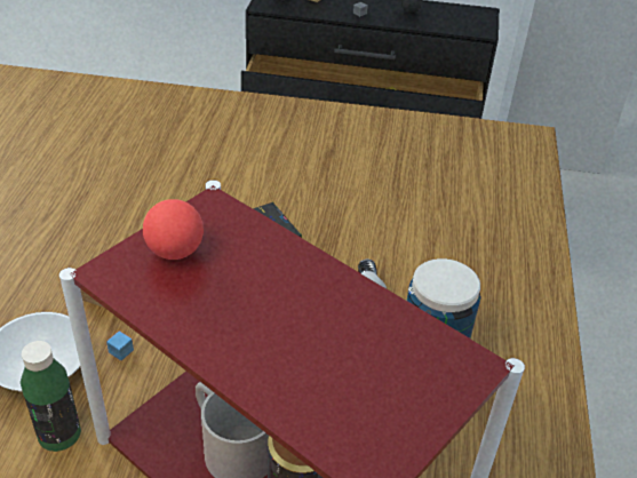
**Need depth of the cube @ column 120, row 345 from the camera. Reply in plain English.**
Approximately 99.4cm.

**does the spot at pixel column 549, row 36 exceed 100cm in distance from the camera
Answer yes or no.**
yes

**What's the 3D distance the bowl @ column 21, row 333 to the mug @ column 227, row 454? Reply in plain English.**
Somewhere around 34.8cm.

**Which one is deeper in the image, the mug @ column 227, row 454 or the bowl @ column 21, row 333? Reply in plain English.**
The bowl is further away.

**Would you say the spot at pixel column 452, row 196 or the ball @ column 173, row 229 is farther from the camera? Reply in plain English.**
the spot at pixel column 452, row 196

**is the spot at pixel column 14, row 230 nearer to camera compared to the spot at pixel column 239, row 432
Answer yes or no.**
no

